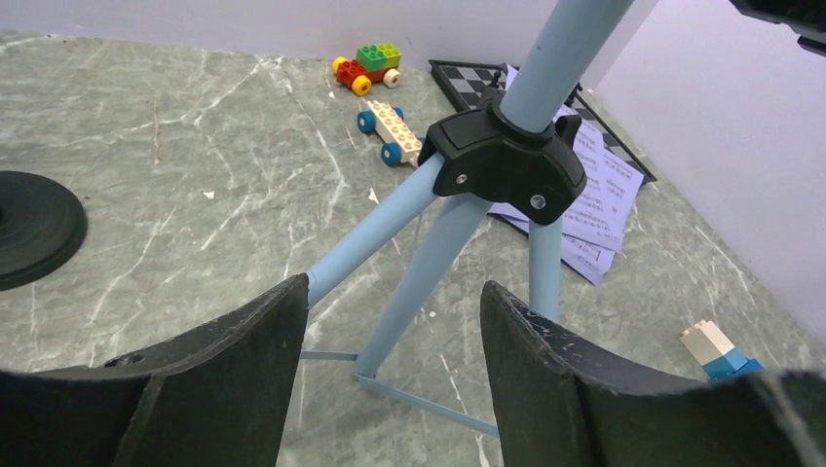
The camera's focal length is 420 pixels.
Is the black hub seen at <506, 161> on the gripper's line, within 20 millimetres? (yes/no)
no

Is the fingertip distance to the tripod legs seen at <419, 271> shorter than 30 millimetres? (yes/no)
no

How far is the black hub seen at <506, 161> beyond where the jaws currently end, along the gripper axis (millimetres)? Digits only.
36

